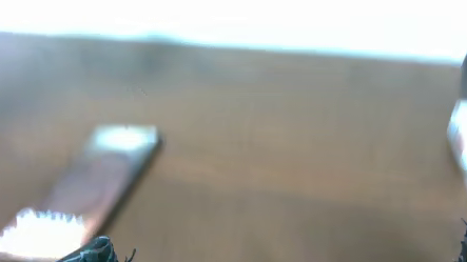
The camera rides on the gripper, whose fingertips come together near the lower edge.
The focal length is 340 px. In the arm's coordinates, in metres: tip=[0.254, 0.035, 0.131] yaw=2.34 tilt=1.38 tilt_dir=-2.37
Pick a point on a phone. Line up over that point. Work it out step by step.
Phone: pixel (49, 230)
Where the gripper would land: below the picture
Gap right in the picture ≈ -0.179 m
Gap up in the picture ≈ 0.113 m
Picture right, in the arm's axes = (cos(yaw), sin(yaw)) = (cos(2.34), sin(2.34)) = (-0.696, 0.718)
Picture up, in the arm's axes = (-sin(yaw), cos(yaw)) = (-0.718, -0.696)
Move = gap right · picture right + gap up · picture up = -0.179 · (-0.696, 0.718) + 0.113 · (-0.718, -0.696) = (0.043, -0.207) m
Target = tip + move = (0.254, 0.035) + (0.043, -0.207) = (0.297, -0.172) m
Length of the move = √(0.043² + (-0.207)²) = 0.211 m
Already lined up (within 0.02 m)? 0.211 ≥ 0.02, so no
